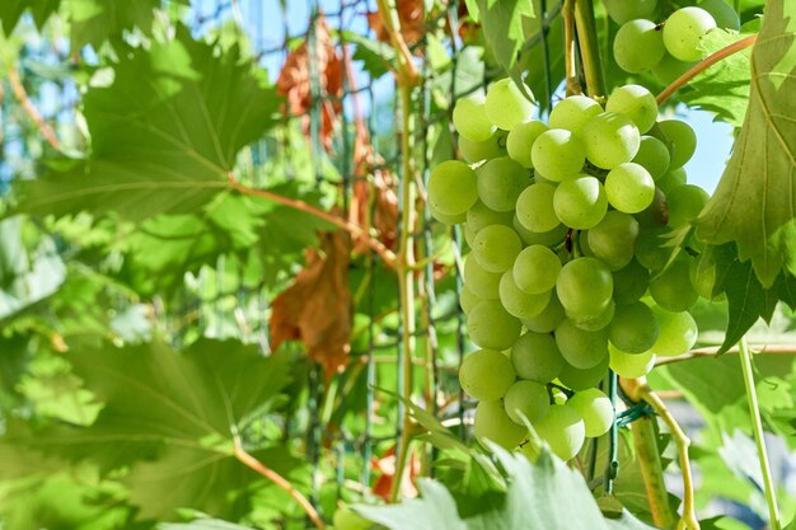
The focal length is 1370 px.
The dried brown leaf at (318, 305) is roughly 4.1 cm across.
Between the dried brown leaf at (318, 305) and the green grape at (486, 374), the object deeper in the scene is the dried brown leaf.
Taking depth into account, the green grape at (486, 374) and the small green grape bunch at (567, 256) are 4.4 cm apart.
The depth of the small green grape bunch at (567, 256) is 41.9 cm.
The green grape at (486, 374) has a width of 1.7 cm.
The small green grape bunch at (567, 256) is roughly 10.8 cm across.
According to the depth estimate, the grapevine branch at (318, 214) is 68.9 cm from the camera.
